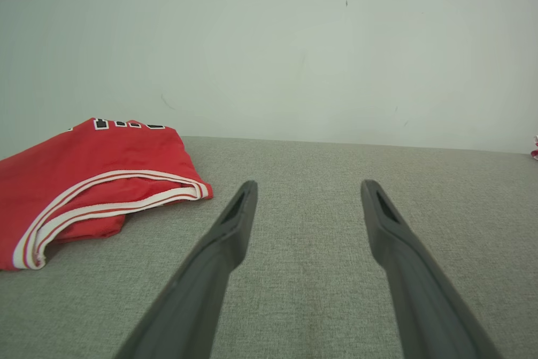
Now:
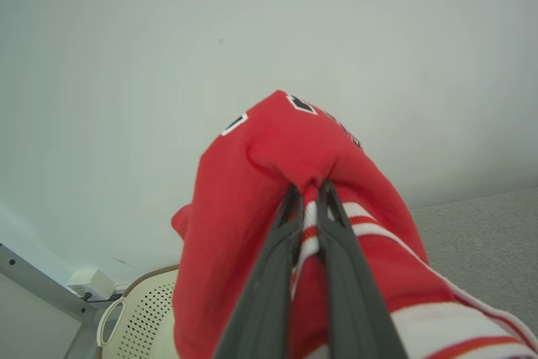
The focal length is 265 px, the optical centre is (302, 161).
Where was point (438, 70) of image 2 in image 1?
[321, 37]
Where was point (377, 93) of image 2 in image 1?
[281, 42]
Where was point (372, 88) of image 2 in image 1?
[278, 38]
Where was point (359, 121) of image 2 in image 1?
[267, 59]
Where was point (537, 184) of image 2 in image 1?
[383, 143]
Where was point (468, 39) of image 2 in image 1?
[340, 22]
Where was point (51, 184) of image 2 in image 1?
[21, 49]
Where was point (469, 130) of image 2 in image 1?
[338, 86]
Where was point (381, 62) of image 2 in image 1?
[286, 21]
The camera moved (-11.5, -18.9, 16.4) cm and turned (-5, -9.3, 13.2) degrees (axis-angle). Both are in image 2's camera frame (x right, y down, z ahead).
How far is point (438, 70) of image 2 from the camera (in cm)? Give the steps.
Same point in image 1: (321, 37)
Lens distortion: small
Corrected for the turn = (321, 37) rotated by (5, 9.3, -13.2) degrees = (333, -1)
Disparity in x = 333 - 438 = -105 px
Pixels from centre = 333 - 302 = 31 px
Depth = (focal length · move right - pixels from centre · move ahead) / disparity = (265 · (-11.5) - 31 · 16.4) / (-105) = (-3047.5 - 508.4) / (-105) = -3555.9 / (-105) = 33.9 cm
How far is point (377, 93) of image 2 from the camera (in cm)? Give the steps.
Same point in image 1: (281, 42)
Lens distortion: small
Corrected for the turn = (281, 42) rotated by (5, 9.3, -13.2) degrees = (293, 18)
Disparity in x = 293 - 377 = -84 px
Pixels from centre = 293 - 302 = -9 px
Depth = (focal length · move right - pixels from centre · move ahead) / disparity = (265 · (-11.5) - (-9) · 16.4) / (-84) = (-3047.5 - (-147.6)) / (-84) = -2899.9 / (-84) = 34.5 cm
